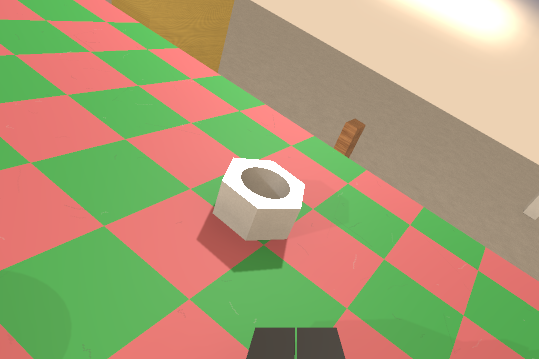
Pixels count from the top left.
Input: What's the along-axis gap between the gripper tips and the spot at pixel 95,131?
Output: That'd be 8.1cm.
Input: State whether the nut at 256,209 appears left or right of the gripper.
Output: Going by the photo, left.
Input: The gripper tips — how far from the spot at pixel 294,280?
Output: 4.7cm from the fingertips.
